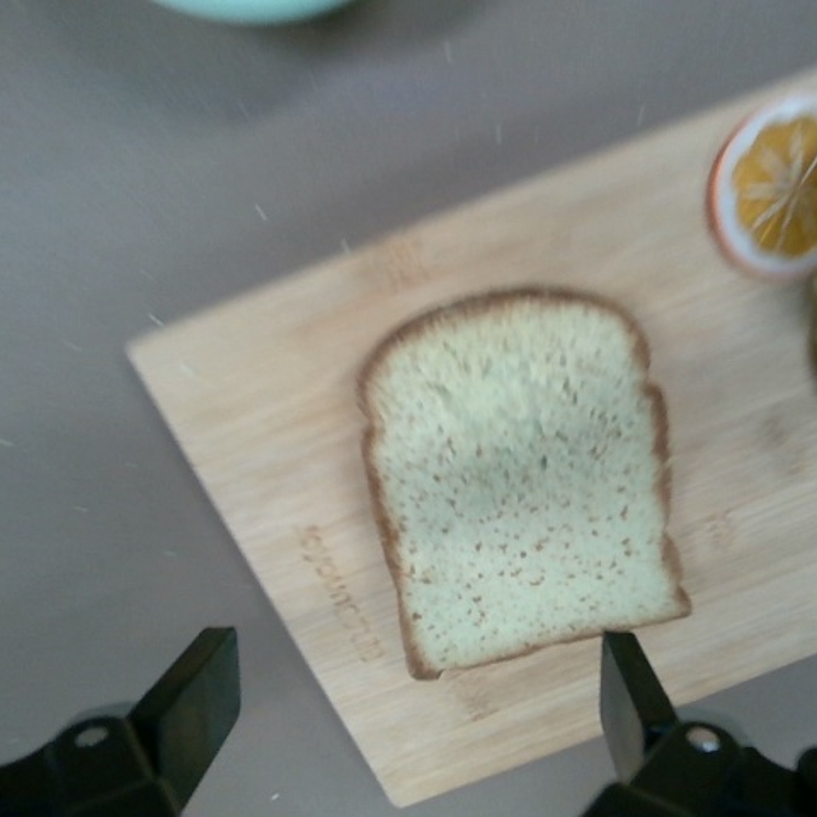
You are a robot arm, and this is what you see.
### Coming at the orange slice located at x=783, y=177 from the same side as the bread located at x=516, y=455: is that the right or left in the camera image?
left

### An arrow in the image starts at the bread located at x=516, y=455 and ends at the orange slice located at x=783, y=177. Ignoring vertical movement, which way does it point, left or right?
right

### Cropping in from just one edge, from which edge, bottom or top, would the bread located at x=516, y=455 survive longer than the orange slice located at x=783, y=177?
top

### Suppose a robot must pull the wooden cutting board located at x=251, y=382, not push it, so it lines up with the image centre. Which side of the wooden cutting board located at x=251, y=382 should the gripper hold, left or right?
right

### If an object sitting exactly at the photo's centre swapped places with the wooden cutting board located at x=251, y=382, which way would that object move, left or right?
left

